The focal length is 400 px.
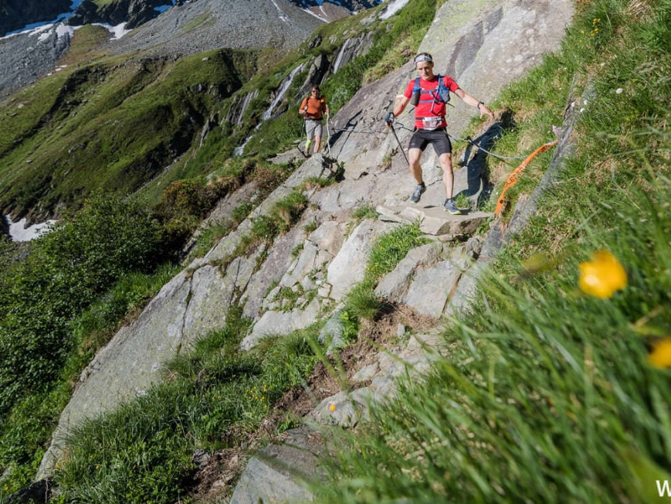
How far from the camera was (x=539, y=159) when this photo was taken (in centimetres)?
567

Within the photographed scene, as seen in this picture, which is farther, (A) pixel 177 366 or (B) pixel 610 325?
(A) pixel 177 366

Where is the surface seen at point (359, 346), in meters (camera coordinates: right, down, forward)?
(0.33, 1.37, 5.88)

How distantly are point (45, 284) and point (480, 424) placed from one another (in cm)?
1813

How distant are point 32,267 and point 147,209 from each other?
5.13m

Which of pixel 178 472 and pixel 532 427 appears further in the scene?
pixel 178 472

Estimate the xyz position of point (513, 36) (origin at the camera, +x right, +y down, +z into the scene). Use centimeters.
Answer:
(445, -545, 1050)

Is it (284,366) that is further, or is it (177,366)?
(177,366)

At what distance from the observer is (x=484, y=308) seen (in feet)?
8.98

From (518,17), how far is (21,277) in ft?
63.0

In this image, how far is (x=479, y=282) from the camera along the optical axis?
1965 mm

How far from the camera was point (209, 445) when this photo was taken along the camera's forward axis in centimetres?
538

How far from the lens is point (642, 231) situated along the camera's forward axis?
150cm

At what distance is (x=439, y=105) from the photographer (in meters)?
8.13

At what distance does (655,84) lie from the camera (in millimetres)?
3452

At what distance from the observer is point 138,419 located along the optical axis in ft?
19.5

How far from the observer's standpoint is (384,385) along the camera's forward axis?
4293 mm

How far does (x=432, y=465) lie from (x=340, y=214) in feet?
30.5

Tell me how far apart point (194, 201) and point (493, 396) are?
1741cm

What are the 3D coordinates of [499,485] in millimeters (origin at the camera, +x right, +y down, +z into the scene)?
(415, 594, 1055)

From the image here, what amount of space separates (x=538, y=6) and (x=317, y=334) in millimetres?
10046

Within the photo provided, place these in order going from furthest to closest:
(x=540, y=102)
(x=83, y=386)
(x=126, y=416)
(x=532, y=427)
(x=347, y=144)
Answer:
(x=347, y=144)
(x=83, y=386)
(x=540, y=102)
(x=126, y=416)
(x=532, y=427)

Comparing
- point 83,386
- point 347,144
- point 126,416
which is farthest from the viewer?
point 347,144
